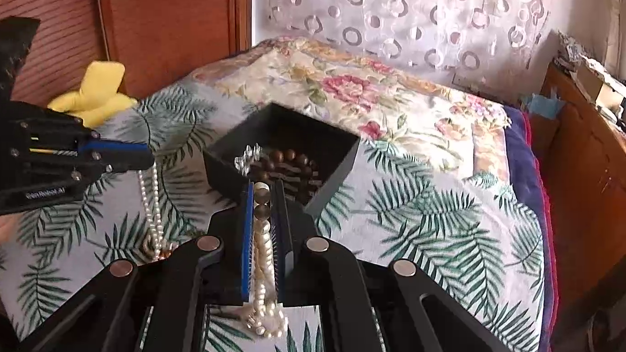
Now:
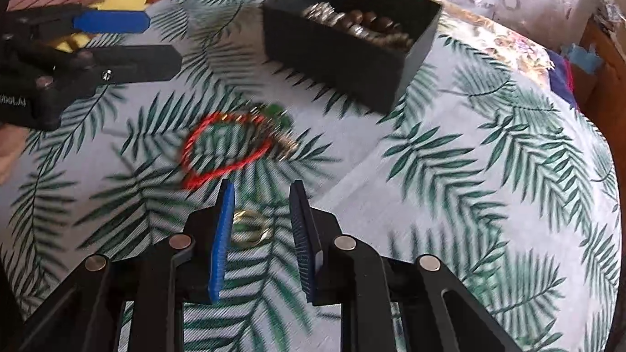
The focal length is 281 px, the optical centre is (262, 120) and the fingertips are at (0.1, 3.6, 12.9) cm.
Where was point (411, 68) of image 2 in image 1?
[322, 199]
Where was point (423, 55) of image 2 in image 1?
[340, 181]
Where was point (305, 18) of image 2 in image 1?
[234, 167]
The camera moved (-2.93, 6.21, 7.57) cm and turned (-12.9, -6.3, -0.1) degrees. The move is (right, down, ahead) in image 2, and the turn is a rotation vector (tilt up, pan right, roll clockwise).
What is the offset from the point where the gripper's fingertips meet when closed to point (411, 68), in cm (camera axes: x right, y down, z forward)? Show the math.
Match in image 1: (322, 199)
Lens distortion: too large to triangulate
Depth ≈ 18.6 cm
Right of the camera ≈ 11.1 cm
Down from the camera ≈ -3.8 cm
Offset = (right, down, depth) − fingertips = (11.1, -3.8, 18.6) − (0.1, 3.6, 12.9) = (11.0, -7.4, 5.7) cm
If I closed now, would that point be between the fingertips? no
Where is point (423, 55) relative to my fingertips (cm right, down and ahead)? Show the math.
Match in image 1: (340, 181)
Lens distortion: too large to triangulate
Depth ≈ 21.4 cm
Right of the camera ≈ 14.3 cm
Down from the camera ≈ -5.7 cm
Offset = (right, down, depth) − fingertips = (14.3, -5.7, 21.4) − (0.1, 3.6, 12.9) = (14.2, -9.3, 8.5) cm
If I closed now, would that point be between the fingertips? no
